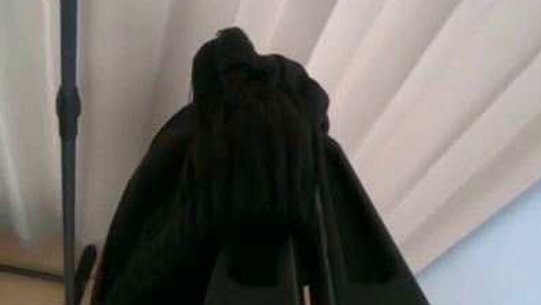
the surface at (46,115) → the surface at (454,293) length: 111.7cm
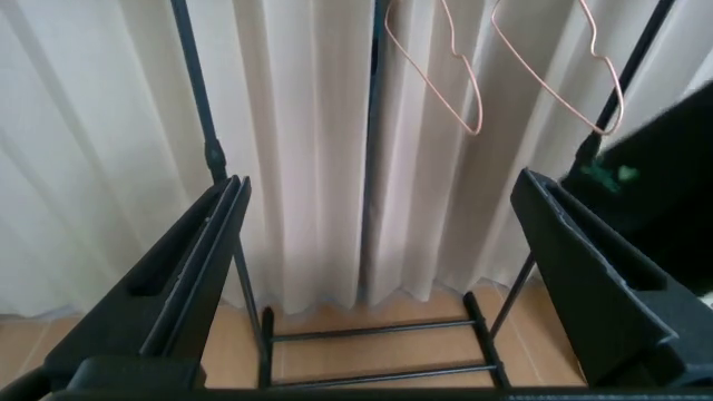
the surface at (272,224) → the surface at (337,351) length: 51.0cm
